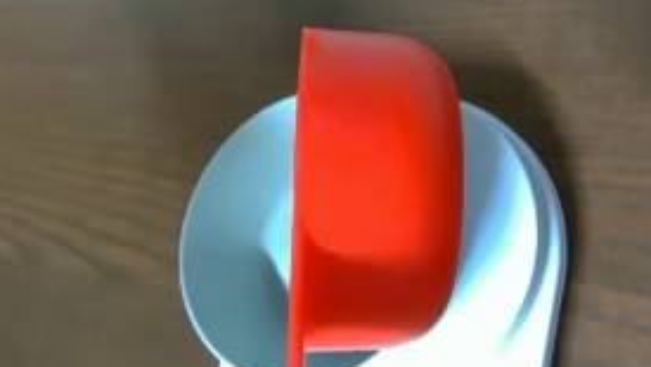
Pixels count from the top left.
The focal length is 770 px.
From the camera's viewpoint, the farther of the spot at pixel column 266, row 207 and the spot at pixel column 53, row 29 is the spot at pixel column 53, row 29.
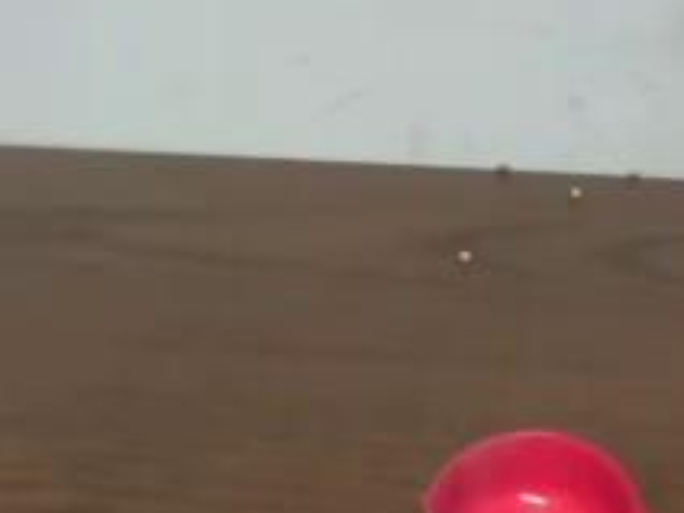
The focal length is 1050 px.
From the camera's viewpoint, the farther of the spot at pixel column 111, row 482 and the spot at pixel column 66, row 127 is the spot at pixel column 66, row 127.
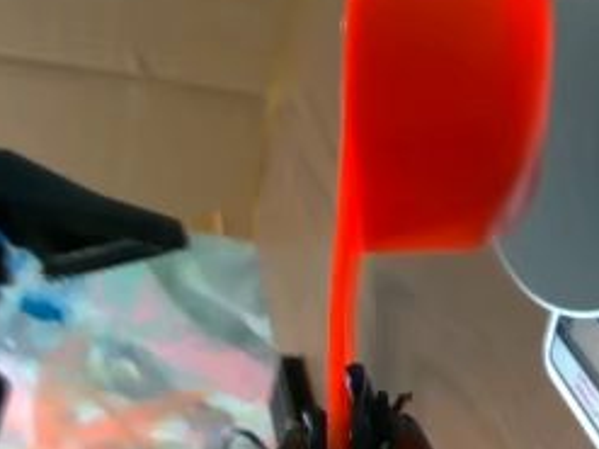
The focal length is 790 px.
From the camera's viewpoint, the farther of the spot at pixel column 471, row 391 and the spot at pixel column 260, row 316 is the spot at pixel column 260, row 316.
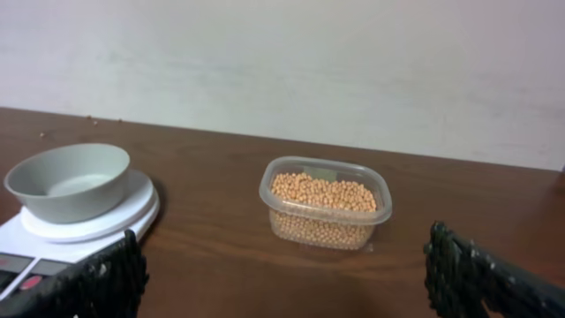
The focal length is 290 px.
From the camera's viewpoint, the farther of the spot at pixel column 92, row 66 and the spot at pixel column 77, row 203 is the spot at pixel column 92, row 66.
